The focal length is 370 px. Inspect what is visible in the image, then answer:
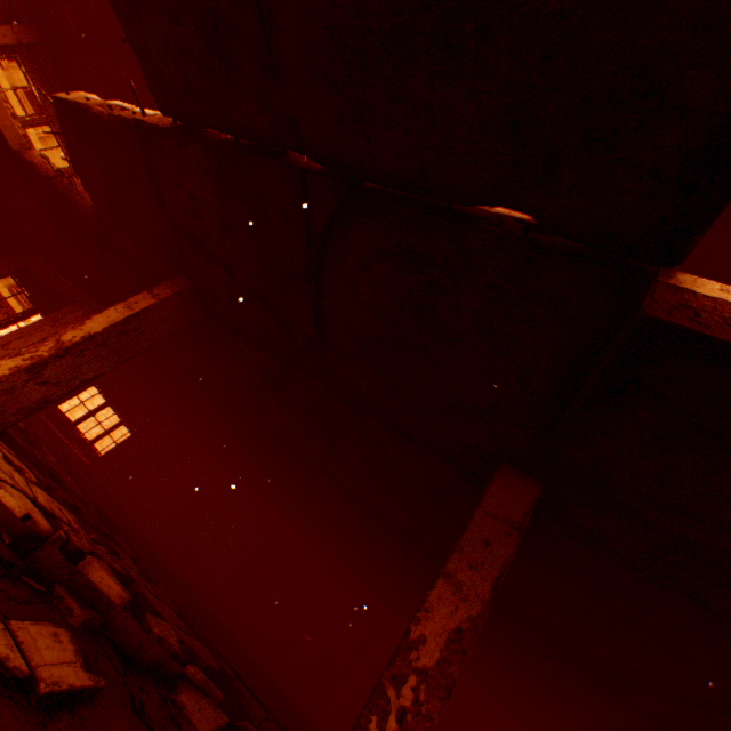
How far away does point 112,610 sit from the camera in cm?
298

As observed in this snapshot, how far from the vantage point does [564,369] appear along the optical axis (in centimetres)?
249

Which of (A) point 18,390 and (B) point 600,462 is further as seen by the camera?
(A) point 18,390

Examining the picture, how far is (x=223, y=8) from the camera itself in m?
2.24

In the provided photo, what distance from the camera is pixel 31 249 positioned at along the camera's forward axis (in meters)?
10.9

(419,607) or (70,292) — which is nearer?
(419,607)

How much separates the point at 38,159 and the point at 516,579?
34.0 feet

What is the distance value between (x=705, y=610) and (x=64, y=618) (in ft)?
16.2

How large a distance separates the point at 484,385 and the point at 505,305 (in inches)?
31.7

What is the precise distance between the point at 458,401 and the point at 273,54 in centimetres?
286

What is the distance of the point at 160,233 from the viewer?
17.0ft

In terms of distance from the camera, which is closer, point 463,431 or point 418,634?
point 418,634

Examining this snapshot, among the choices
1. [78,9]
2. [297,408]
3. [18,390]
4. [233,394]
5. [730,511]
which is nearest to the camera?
[730,511]

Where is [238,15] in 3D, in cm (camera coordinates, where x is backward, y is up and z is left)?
(-222, 212, 77)

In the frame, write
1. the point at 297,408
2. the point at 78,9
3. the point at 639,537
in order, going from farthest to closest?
the point at 78,9
the point at 297,408
the point at 639,537

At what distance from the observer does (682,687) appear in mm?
3697

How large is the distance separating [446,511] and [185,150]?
491 centimetres

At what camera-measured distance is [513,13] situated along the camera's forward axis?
55.7 inches

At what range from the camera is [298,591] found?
30.6ft

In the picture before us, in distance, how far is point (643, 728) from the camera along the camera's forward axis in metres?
4.57

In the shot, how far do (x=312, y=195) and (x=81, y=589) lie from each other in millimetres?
3687

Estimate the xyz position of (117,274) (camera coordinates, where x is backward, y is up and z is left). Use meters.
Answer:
(-7.34, 1.82, 4.99)

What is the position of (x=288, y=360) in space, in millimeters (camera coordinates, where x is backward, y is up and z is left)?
(-4879, 69, 1029)
